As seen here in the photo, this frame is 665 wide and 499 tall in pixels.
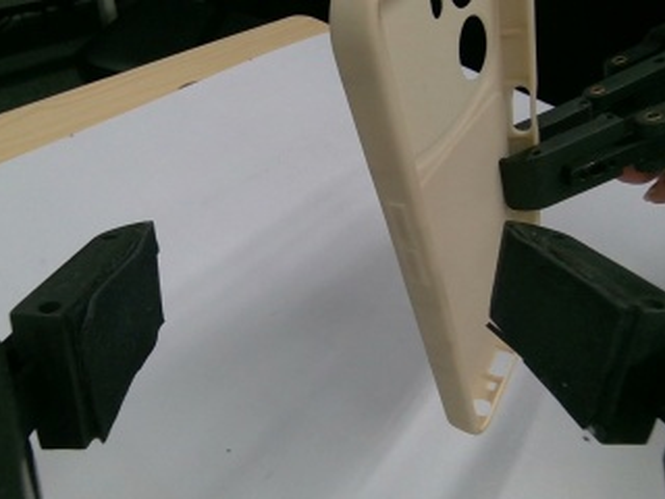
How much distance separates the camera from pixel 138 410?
0.219 meters

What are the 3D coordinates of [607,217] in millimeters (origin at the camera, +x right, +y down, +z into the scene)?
(224, -26, 383)

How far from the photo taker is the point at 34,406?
0.065 metres

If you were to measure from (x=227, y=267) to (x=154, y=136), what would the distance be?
6.04 inches

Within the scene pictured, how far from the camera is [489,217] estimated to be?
16.3cm

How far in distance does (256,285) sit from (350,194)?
4.53 inches

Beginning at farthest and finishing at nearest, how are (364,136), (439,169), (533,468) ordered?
(533,468)
(439,169)
(364,136)

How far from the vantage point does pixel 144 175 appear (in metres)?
0.332

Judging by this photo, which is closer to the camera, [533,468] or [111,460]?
[111,460]

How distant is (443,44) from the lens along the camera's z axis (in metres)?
0.123

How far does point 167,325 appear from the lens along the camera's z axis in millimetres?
254

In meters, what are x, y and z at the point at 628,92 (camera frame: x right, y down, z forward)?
(0.111, -0.059, 0.178)

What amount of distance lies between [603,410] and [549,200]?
0.359 feet

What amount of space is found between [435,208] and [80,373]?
0.098m

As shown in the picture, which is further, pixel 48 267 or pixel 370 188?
pixel 370 188

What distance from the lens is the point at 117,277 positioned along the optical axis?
0.248ft

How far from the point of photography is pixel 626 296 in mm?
74
